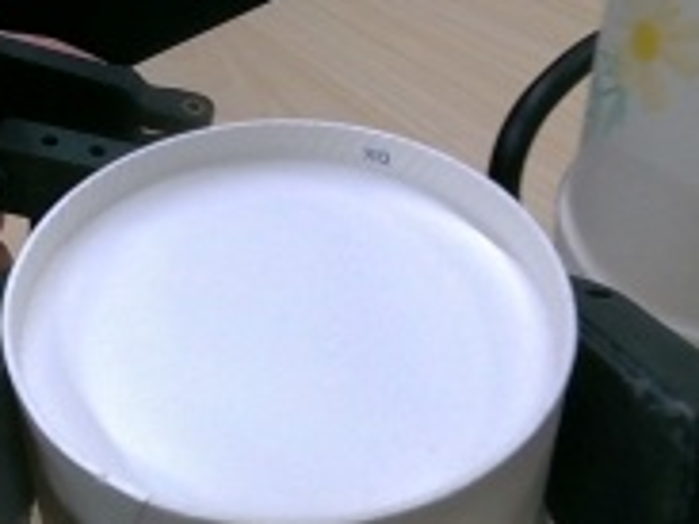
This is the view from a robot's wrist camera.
What depth would a depth sensor at the camera report for pixel x=429, y=74?
a. 19 centimeters
b. 42 centimeters
c. 28 centimeters
d. 13 centimeters
b
quick check: pixel x=452, y=66 or pixel x=487, y=307 closer to cam?
a. pixel x=487, y=307
b. pixel x=452, y=66
a
does pixel x=685, y=109 sit further than 20 centimeters away from the lens
a. No
b. Yes
a
